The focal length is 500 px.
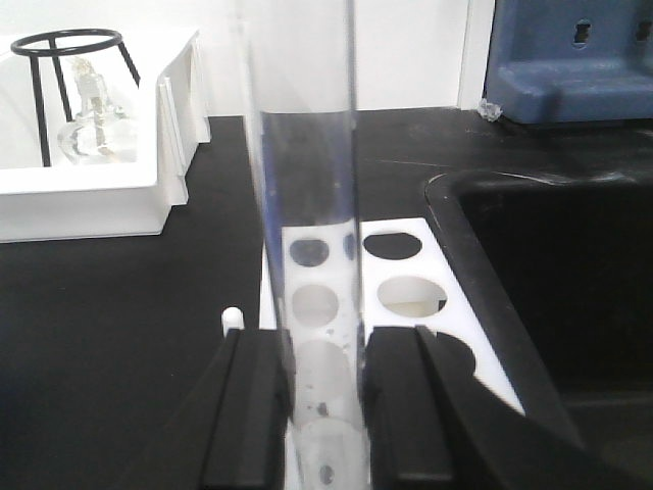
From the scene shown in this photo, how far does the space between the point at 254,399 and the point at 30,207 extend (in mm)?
349

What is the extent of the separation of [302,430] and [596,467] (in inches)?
2.54

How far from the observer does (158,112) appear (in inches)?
14.11

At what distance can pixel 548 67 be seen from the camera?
557 millimetres

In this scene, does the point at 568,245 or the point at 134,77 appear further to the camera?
the point at 568,245

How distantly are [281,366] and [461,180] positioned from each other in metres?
0.39

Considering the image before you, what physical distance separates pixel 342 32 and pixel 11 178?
1.099 ft

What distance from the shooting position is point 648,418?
534 millimetres

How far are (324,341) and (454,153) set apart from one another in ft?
1.40

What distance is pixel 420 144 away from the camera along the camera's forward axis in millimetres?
524

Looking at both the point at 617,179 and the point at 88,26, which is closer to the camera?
the point at 617,179

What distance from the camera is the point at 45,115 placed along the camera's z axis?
0.40 meters

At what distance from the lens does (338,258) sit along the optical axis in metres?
0.10

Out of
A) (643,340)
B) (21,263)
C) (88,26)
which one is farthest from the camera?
(88,26)

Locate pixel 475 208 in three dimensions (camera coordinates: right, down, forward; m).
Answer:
(0.129, -0.018, 0.434)

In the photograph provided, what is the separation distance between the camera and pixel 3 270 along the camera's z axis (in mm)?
360

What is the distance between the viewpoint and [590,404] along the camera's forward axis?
550mm

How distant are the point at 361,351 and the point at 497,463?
42mm

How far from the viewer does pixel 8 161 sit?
1.343 feet

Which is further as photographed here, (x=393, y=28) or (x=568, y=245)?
(x=393, y=28)

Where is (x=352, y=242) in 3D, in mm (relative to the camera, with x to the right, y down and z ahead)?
(5, 2, 98)

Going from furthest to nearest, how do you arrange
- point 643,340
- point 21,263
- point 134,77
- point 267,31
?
point 643,340 > point 134,77 > point 21,263 > point 267,31

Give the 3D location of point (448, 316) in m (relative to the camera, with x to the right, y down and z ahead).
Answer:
(0.040, 0.028, 0.162)
